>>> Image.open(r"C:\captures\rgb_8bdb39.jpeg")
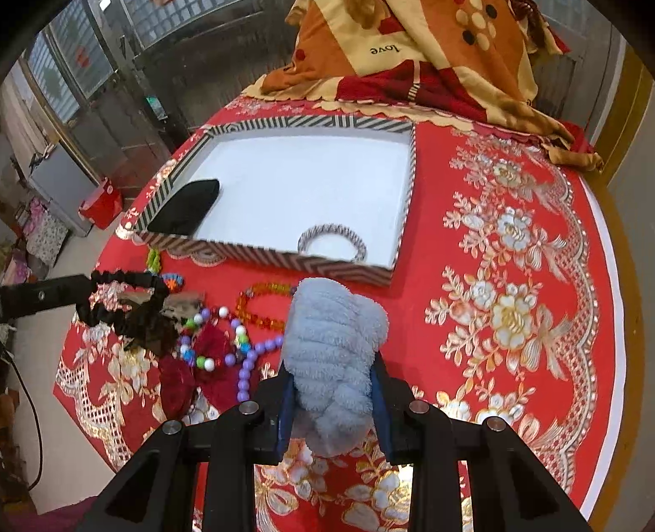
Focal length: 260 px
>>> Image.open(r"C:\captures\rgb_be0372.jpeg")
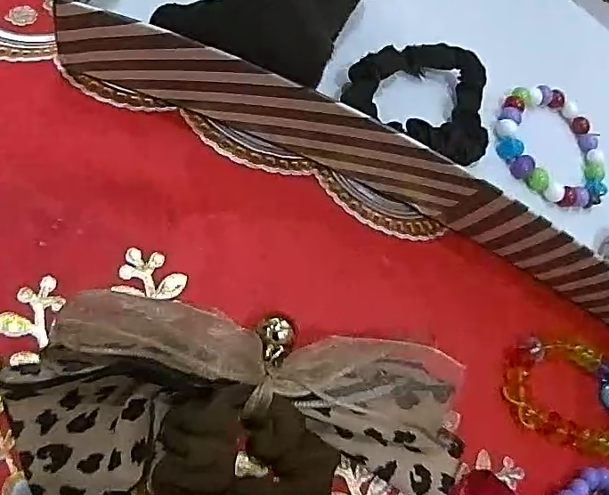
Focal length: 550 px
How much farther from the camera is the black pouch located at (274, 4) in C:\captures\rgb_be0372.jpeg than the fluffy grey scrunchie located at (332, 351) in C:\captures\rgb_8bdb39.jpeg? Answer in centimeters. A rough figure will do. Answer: 6 centimetres
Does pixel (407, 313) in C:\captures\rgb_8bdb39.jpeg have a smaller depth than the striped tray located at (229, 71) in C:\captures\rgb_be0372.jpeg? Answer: no
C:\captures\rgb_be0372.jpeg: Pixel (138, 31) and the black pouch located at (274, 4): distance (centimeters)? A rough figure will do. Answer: 4 centimetres
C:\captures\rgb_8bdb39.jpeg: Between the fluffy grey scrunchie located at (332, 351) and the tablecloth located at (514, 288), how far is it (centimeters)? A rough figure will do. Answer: 21 centimetres
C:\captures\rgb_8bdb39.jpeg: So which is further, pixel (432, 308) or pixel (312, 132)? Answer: pixel (312, 132)
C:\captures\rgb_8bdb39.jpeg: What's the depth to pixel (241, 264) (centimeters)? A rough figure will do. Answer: 26 centimetres
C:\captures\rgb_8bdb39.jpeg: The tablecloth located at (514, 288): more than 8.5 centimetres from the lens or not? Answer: yes
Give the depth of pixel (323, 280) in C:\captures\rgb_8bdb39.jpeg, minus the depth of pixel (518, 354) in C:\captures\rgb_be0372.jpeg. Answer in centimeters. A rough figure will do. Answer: -9 centimetres
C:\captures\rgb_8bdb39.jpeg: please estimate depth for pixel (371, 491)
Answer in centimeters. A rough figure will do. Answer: 14 centimetres
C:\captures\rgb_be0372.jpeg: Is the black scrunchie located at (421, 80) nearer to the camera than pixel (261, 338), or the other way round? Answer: pixel (261, 338)
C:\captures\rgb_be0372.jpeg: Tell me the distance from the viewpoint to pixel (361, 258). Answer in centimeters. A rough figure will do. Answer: 19 centimetres
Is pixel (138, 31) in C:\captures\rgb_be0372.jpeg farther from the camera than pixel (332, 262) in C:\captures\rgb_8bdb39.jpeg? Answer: no
